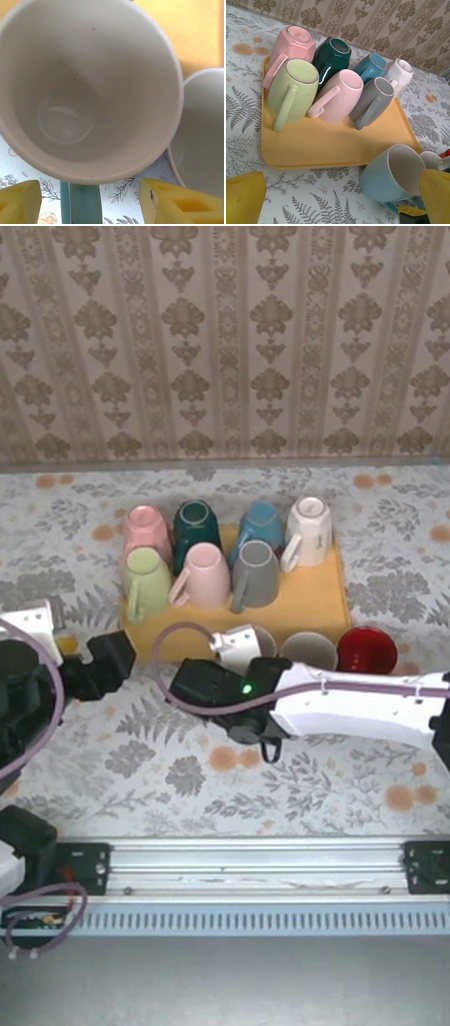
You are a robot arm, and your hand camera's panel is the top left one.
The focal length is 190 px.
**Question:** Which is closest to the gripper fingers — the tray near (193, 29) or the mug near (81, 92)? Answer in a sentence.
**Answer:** Between the tray near (193, 29) and the mug near (81, 92), my fingertips are closest to the mug.

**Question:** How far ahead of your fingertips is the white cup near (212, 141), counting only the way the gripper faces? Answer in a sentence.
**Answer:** In the gripper's forward direction, the gap from the tips to the white cup near (212, 141) measures 2.4 inches.

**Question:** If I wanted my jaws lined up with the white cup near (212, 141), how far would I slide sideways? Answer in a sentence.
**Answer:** The lateral shift required before the jaws line up with the white cup near (212, 141) is 4.0 inches right.

